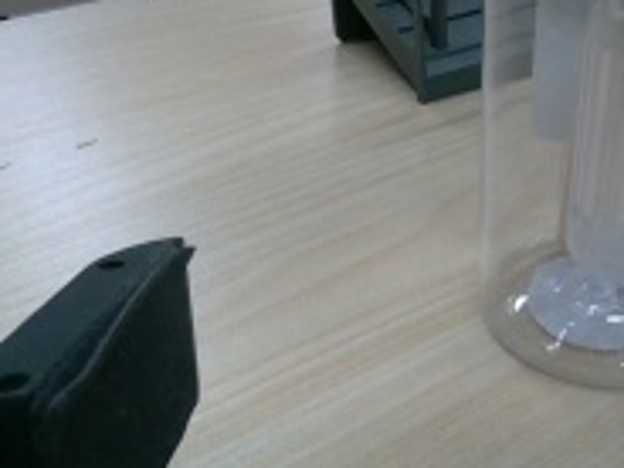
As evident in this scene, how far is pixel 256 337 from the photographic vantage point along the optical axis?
0.221 meters

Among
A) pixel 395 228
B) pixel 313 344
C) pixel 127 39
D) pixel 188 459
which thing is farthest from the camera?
pixel 127 39

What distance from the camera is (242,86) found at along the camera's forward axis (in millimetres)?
371

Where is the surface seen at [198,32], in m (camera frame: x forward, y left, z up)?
(0.440, 0.064, 0.118)

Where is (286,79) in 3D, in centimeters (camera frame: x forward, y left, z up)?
(37.5, 1.1, 7.8)

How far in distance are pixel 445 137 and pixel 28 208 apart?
0.167 m

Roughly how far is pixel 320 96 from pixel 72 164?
11.4cm

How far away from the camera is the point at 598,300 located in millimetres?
174

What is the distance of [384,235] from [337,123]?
8.9 centimetres

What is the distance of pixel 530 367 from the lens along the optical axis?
19.8 centimetres

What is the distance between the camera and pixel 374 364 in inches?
8.11

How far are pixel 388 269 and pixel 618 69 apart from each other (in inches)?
4.49

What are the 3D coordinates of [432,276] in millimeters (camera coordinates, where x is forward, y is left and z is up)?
(235, -39, -14)

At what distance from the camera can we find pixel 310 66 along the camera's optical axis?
0.387 meters

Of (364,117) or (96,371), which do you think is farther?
(364,117)

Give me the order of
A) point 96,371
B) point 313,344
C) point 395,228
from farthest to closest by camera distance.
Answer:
point 395,228, point 313,344, point 96,371

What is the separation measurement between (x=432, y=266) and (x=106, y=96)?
8.16 inches

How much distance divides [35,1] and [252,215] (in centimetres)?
148.6

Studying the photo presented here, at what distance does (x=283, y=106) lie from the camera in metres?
0.349

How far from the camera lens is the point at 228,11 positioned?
46.8 centimetres

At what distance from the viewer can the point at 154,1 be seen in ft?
1.623

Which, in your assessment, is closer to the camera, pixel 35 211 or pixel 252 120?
pixel 35 211

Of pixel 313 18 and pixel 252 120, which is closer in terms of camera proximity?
pixel 252 120
